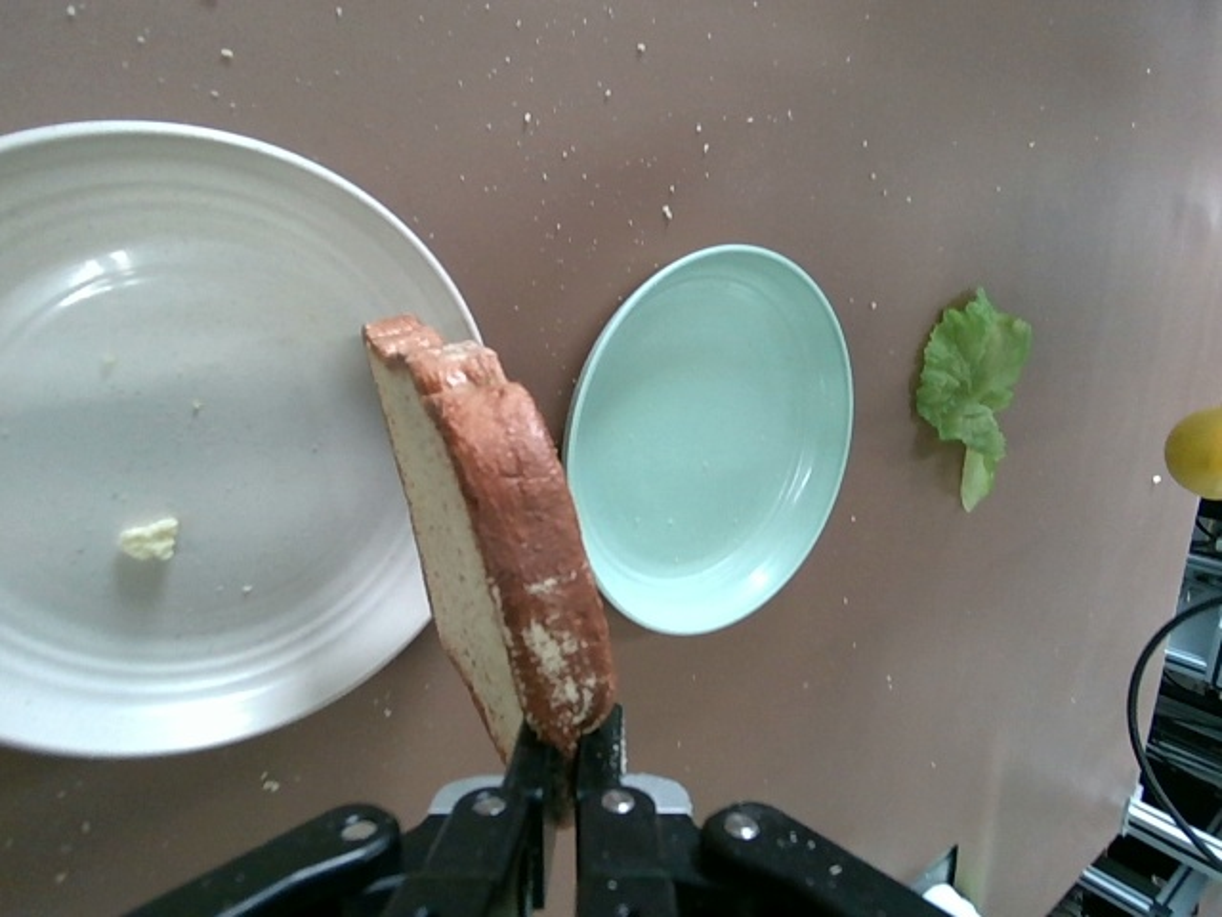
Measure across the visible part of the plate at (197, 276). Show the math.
True size ≈ 20.3 cm
Edges: (238, 138), (238, 738)
Apparent size = 738 − 138 = 600 px
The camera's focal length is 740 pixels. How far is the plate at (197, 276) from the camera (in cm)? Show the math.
Distance = focal length × true size / apparent size = 740 × 20.3 / 600 = 25.0 cm
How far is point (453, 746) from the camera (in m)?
0.349
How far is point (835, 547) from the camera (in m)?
0.511
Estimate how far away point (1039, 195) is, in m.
0.586
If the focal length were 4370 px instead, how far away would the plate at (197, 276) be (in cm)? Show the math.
Distance = focal length × true size / apparent size = 4370 × 20.3 / 600 = 147.9 cm
